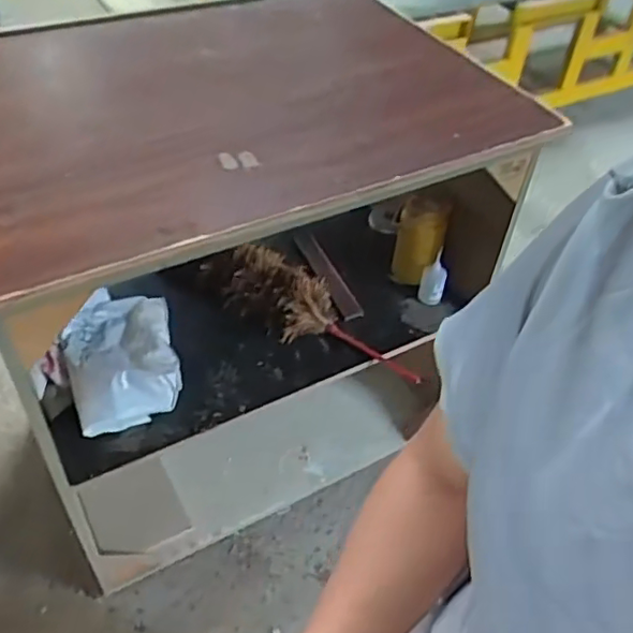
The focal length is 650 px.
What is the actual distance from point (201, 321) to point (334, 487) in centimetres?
56.8

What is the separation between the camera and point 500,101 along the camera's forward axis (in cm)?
114.3

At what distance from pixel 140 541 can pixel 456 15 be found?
1.98 metres

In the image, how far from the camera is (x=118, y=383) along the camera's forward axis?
1.12m

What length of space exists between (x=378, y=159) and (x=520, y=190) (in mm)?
293

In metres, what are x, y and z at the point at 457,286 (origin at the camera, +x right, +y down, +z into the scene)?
(0.298, -0.062, 1.380)

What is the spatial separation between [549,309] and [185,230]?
653mm

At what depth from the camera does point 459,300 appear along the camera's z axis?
1403mm

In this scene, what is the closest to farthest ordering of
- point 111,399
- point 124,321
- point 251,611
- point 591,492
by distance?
point 591,492 < point 111,399 < point 124,321 < point 251,611

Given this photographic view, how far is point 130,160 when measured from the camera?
3.080 feet

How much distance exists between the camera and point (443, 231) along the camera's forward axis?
1334 millimetres

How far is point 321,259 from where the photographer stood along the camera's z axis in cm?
141.4

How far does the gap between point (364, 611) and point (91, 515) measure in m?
1.02

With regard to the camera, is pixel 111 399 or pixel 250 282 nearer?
pixel 111 399

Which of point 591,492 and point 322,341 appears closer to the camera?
point 591,492

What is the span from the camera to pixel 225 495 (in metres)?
1.50

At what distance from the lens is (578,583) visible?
0.23 meters

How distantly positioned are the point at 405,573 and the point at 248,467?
111.8cm

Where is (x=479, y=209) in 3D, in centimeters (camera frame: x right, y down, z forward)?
(30.2, -19.8, 121.1)

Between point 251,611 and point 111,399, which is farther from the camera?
point 251,611

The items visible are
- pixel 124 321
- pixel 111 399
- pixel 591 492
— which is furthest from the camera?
pixel 124 321

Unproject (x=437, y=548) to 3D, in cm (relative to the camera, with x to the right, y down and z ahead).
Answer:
(8.3, 16.0, 45.0)

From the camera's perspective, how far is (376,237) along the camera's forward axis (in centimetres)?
146.4
